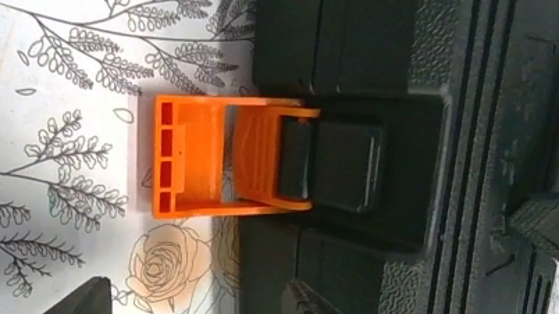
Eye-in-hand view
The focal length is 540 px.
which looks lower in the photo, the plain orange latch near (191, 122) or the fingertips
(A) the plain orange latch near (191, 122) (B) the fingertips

B

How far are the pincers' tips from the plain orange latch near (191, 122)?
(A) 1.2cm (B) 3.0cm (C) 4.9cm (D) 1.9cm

C

